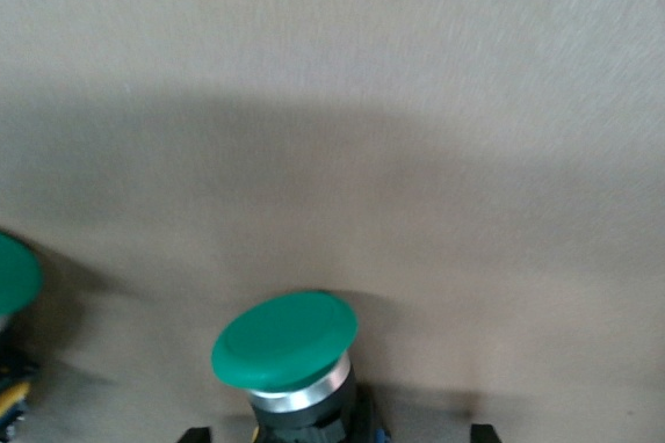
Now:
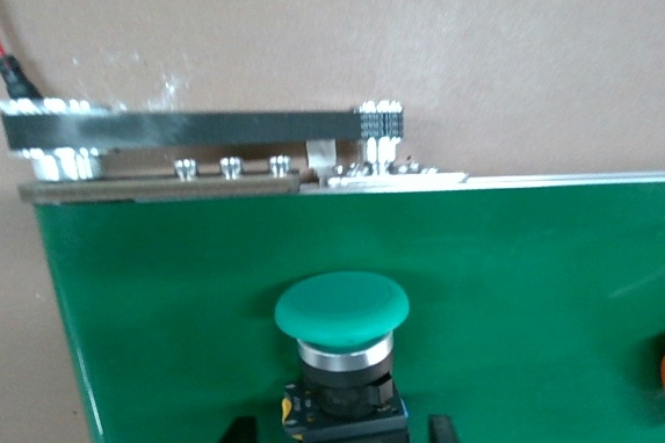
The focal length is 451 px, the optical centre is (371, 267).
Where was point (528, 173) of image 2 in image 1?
out of view
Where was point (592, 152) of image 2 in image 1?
out of view
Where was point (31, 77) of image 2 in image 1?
out of view
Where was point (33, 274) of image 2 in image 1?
out of view
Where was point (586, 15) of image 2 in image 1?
out of view
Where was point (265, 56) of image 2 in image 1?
out of view
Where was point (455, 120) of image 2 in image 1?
out of view
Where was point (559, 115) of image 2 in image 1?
out of view
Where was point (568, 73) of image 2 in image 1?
out of view
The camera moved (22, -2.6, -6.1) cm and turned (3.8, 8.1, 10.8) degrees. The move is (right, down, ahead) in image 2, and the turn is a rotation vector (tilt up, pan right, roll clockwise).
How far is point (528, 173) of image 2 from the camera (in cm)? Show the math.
Same point in image 1: out of view, so can't triangulate
Depth by eye ≈ 22.5 cm
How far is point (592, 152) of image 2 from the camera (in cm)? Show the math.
Same point in image 1: out of view, so can't triangulate
Depth by eye ≈ 22.8 cm
